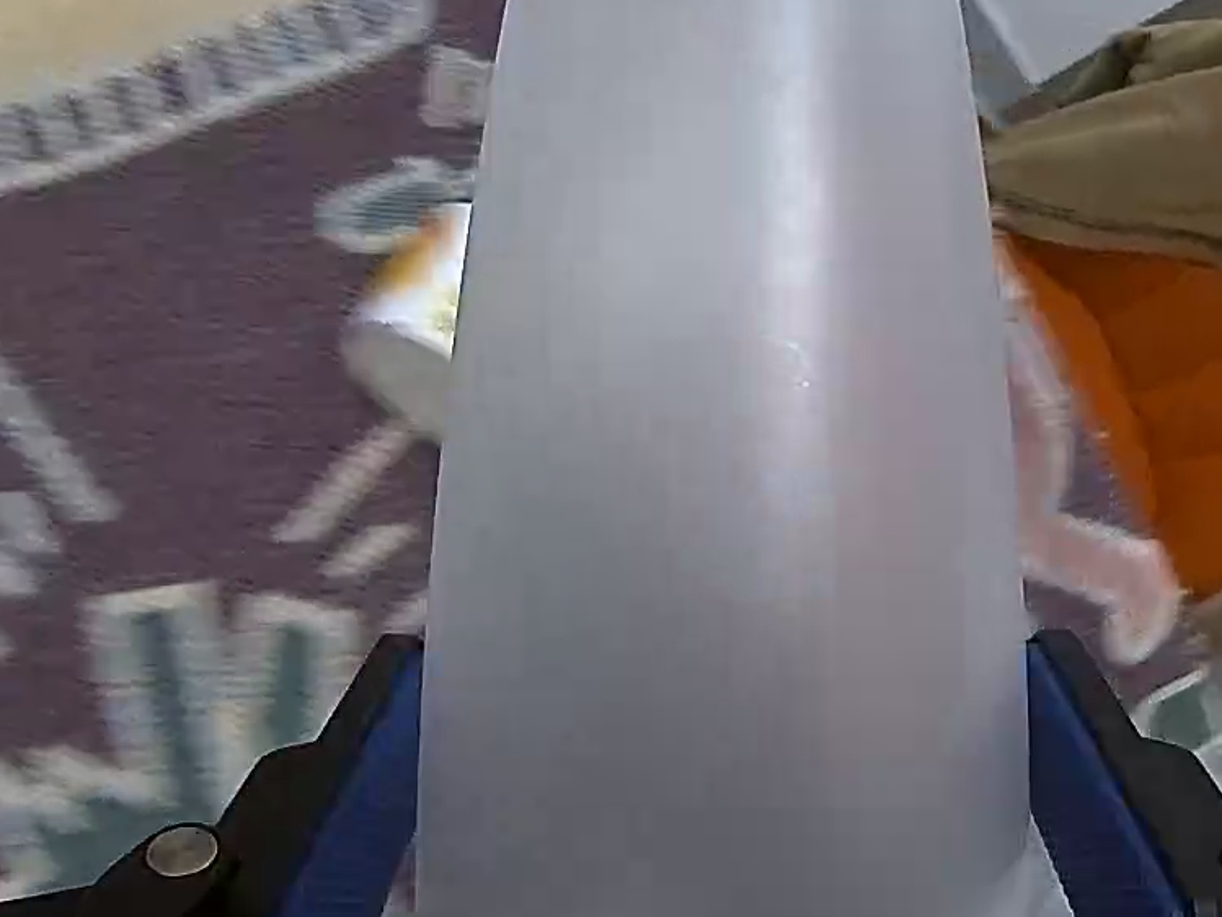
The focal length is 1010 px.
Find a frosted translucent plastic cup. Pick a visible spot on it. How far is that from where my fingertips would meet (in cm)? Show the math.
Where the fingertips would meet: at (729, 664), depth ≈ 12.9 cm
Frosted translucent plastic cup: at (726, 818), depth ≈ 8.3 cm
Ahead = object depth − fingertip depth = 8.3 − 12.9 = -4.6 cm
Right of the fingertips ≈ -0.1 cm
Down from the fingertips ≈ 0.1 cm
Straight-line distance = √(ahead² + right² + down²) = √((-4.6)² + (-0.1)² + 0.1²) = 4.6 cm
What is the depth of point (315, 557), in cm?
25.8
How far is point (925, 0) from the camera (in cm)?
10.6
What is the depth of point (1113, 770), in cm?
8.6
